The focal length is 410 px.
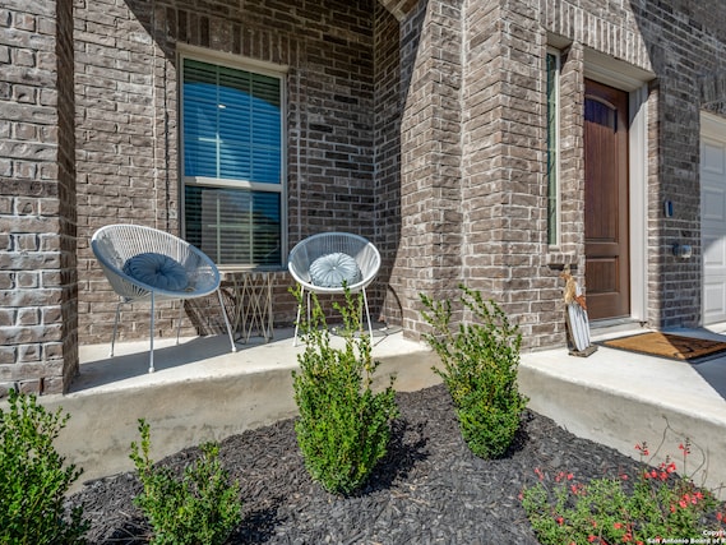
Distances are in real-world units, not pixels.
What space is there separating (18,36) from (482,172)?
8.73 feet

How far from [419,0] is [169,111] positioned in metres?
2.09

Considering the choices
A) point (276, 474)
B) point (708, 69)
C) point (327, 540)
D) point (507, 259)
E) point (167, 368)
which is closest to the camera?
point (327, 540)

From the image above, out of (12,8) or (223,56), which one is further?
(223,56)

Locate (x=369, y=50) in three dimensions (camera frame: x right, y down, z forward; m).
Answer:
(0.06, -2.20, 4.07)

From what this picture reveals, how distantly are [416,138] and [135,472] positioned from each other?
108 inches

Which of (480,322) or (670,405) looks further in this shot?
(480,322)

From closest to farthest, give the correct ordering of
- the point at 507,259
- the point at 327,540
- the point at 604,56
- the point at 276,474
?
the point at 327,540, the point at 276,474, the point at 507,259, the point at 604,56

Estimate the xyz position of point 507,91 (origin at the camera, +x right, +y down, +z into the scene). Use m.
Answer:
(0.96, -1.22, 2.80)

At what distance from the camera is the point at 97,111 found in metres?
2.97

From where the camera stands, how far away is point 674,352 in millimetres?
2901

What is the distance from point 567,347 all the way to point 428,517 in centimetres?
189

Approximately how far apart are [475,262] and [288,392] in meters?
1.56

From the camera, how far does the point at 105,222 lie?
9.89ft

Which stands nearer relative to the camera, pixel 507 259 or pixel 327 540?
pixel 327 540

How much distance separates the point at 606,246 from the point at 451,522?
2979mm

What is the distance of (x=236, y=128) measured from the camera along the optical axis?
3.57m

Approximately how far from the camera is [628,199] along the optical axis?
3878mm

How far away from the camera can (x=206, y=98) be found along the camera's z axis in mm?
3445

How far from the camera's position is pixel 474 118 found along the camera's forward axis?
2.98 meters

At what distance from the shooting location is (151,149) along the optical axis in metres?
3.13

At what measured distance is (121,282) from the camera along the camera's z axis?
7.53ft

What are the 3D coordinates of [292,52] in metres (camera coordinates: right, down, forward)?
(-0.63, -1.96, 3.66)
